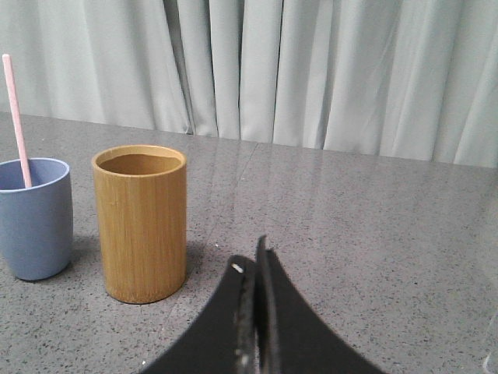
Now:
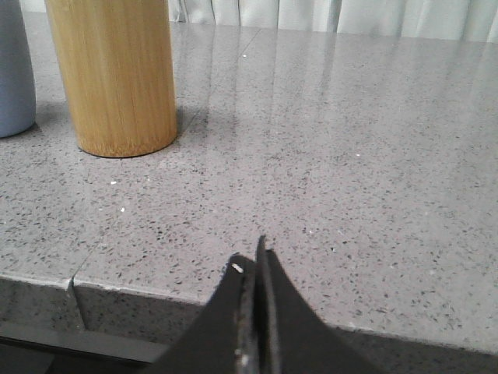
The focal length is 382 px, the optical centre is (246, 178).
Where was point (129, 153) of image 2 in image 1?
[147, 300]
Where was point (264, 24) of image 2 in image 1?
[261, 139]
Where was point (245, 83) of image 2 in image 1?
[243, 214]
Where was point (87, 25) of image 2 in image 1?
[126, 214]
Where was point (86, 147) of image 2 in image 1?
[113, 294]
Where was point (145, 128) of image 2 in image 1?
[161, 280]
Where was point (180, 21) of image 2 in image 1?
[188, 133]
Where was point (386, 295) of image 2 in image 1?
out of view
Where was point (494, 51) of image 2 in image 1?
[459, 176]
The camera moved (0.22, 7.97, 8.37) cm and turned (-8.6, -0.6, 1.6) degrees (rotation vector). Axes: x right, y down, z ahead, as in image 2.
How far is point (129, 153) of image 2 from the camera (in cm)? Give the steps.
Same point in image 1: (147, 300)
Lens distortion: small
With the camera's turn undone = (147, 300) rotated by (8.6, 0.6, -1.6) degrees = (157, 242)
Disparity in y = 242 - 153 = 89 px
Pixels from centre = 242 - 178 = 64 px
Depth = (focal length * move down - pixels from centre * move ahead) / disparity = (382 * 7.97 - 64 * 8.37) / 89 = (3044.54 - 535.68) / 89 = 2508.86 / 89 = 28.2 cm
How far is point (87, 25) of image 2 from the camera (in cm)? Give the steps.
Same point in image 1: (126, 214)
Lens distortion: small
With the camera's turn undone = (126, 214) rotated by (8.6, 0.6, -1.6) degrees = (131, 160)
Disparity in y = 160 - 25 = 135 px
Pixels from centre = 160 - 178 = -18 px
Depth = (focal length * move down - pixels from centre * move ahead) / disparity = (382 * 7.97 - (-18) * 8.37) / 135 = (3044.54 - (-150.66)) / 135 = 3195.2 / 135 = 23.7 cm
